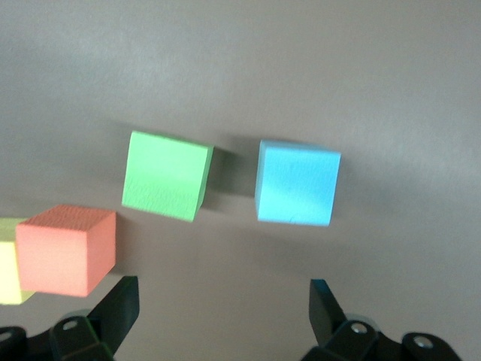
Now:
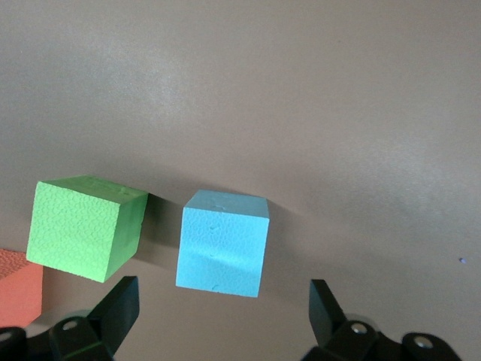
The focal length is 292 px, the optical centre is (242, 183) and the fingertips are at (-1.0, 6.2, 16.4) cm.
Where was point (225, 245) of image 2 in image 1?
[302, 181]
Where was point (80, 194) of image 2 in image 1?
[171, 141]
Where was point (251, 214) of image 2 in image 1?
[324, 152]
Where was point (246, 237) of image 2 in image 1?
[320, 172]
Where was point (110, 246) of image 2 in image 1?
[198, 188]
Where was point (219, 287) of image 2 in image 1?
[296, 218]
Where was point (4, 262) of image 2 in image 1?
[85, 216]
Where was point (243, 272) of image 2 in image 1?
[317, 203]
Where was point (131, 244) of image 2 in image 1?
[203, 192]
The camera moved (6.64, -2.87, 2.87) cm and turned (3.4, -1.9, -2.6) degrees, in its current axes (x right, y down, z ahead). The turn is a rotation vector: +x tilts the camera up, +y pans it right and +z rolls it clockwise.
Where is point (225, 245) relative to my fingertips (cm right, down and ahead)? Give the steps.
Match in image 1: (302, 181)
Lens distortion: small
With the camera's turn undone = (302, 181) rotated by (-3.4, 1.9, 2.6) degrees = (312, 201)
Parallax in x = 312 − 225 = 87 px
Pixels from centre = 312 − 242 = 70 px
Depth = (focal length × move right − pixels from centre × move ahead) ÷ parallax = (292 × 6.64 − 70 × 2.87) ÷ 87 = (1938.88 − 200.9) ÷ 87 = 1737.98 ÷ 87 = 20.0 cm
Right of the camera = (x − centre x) × depth ÷ focal length = (225 − 242) × 20.0 ÷ 292 = -1.2 cm
Down from the camera = (y − centre y) × depth ÷ focal length = (245 − 183) × 20.0 ÷ 292 = 4.2 cm
From the fingertips = (right, down, depth) − fingertips = (-1.2, 4.2, 20.0) − (-1.0, 6.2, 16.4) = (-0.2, -2.0, 3.6) cm
Between the fingers? no
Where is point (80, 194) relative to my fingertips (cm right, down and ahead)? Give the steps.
Match in image 1: (171, 141)
Lens distortion: small
With the camera's turn undone = (171, 141) rotated by (-3.4, 1.9, 2.6) degrees = (183, 156)
Parallax in x = 183 − 80 = 103 px
Pixels from centre = 183 − 242 = -59 px
Depth = (focal length × move right − pixels from centre × move ahead) ÷ parallax = (292 × 6.64 − (-59) × 2.87) ÷ 103 = (1938.88 − (-169.33)) ÷ 103 = 2108.21 ÷ 103 = 20.5 cm
Right of the camera = (x − centre x) × depth ÷ focal length = (80 − 242) × 20.5 ÷ 292 = -11.4 cm
Down from the camera = (y − centre y) × depth ÷ focal length = (194 − 183) × 20.5 ÷ 292 = 0.8 cm
From the fingertips = (right, down, depth) − fingertips = (-11.4, 0.8, 20.5) − (-1.0, 6.2, 16.4) = (-10.4, -5.4, 4.1) cm
Between the fingers? no
